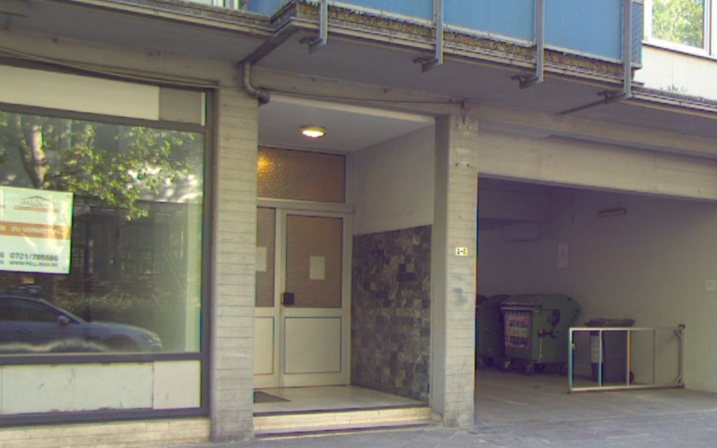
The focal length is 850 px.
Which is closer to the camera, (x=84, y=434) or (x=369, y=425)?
(x=84, y=434)

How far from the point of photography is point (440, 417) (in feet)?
30.6

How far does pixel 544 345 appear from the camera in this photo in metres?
15.0

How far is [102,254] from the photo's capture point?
13890 millimetres

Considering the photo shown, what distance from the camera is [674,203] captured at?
43.7 feet

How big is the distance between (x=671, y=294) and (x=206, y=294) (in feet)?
27.0

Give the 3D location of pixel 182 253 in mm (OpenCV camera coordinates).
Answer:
(-1781, 301, 8901)

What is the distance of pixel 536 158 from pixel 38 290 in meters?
14.3

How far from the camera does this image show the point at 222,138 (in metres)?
8.41

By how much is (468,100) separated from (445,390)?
3.17 meters

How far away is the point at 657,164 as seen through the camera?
11.6 meters

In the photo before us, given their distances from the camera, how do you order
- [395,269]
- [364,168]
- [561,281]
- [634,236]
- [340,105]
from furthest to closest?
[561,281]
[634,236]
[364,168]
[395,269]
[340,105]

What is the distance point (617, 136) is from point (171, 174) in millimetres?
5500

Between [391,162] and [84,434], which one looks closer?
[84,434]

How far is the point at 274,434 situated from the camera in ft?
27.4

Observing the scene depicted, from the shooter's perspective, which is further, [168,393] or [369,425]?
[369,425]

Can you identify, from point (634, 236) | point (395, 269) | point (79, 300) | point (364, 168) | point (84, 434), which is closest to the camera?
point (84, 434)

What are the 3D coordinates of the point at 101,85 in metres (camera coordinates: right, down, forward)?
(-2.30, -1.19, 8.07)

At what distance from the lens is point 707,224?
12642mm

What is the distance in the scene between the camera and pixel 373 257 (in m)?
10.8

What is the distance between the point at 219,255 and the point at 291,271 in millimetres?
3088

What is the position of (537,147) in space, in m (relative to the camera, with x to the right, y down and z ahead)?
(2.28, -0.93, 10.68)

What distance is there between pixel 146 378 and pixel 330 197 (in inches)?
165
